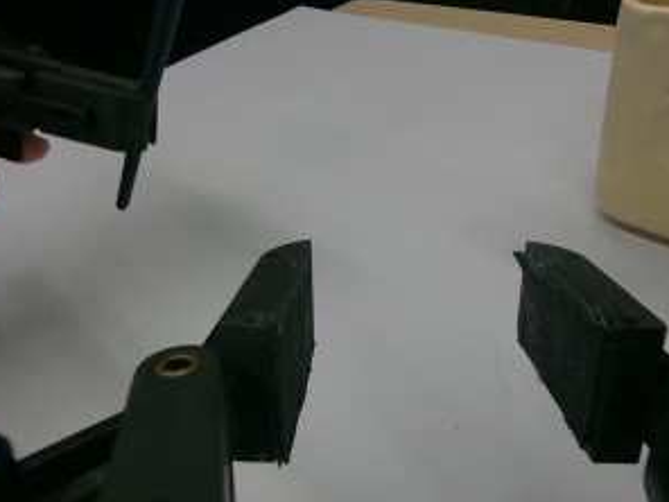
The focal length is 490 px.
1. From the camera's point of view, which is nearer: point (606, 360) or point (405, 1)?
point (606, 360)
2. Estimate how far from the lens point (138, 211) is. Use mm. Digits only.
359
3. In this picture, how far from the camera is point (64, 37)? Use mm. Digits only.
1198
4. Of point (597, 405) and point (543, 57), which sits deeper in the scene?
point (543, 57)
